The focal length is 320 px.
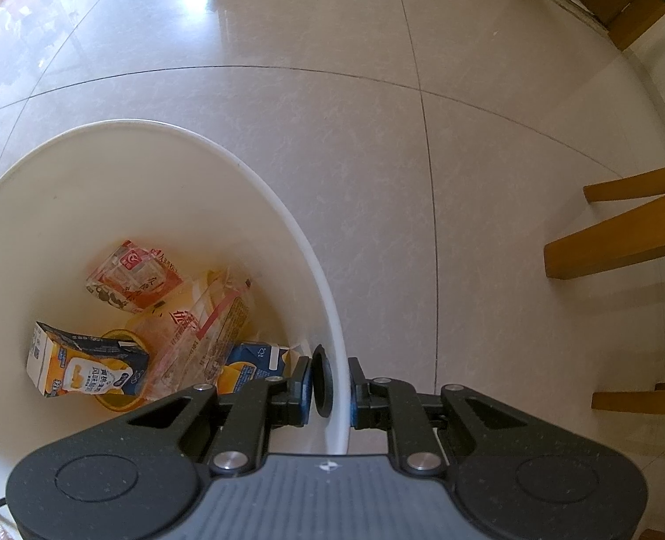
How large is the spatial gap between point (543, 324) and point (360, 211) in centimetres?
32.6

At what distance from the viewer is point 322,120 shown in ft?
1.309

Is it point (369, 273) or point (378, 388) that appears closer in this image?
point (378, 388)

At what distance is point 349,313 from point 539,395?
329mm

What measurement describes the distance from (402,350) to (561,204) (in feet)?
1.364

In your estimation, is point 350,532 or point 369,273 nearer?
point 350,532

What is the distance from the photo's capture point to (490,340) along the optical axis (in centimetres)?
40.3

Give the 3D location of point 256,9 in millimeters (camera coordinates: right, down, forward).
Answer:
(-121, -415, 399)

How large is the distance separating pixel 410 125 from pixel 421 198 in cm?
11.2

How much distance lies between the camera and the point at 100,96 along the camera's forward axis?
0.324 metres

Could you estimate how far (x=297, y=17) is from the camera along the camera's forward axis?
414 mm

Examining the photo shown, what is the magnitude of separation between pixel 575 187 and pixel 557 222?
125 millimetres

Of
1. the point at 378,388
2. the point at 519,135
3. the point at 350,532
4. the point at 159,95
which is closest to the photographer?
the point at 350,532

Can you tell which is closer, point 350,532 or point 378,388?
point 350,532

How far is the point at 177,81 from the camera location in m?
0.353

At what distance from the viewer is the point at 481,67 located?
500mm

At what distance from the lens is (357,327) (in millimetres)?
367

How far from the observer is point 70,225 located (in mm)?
134

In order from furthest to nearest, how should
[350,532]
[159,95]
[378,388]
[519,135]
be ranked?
[519,135], [159,95], [378,388], [350,532]

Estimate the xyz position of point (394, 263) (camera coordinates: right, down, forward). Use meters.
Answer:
(0.072, -0.008, 0.389)

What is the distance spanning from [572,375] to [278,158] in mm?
563

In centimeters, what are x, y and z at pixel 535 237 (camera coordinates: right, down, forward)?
(31.9, -5.6, 45.8)

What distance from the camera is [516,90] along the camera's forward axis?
0.517m
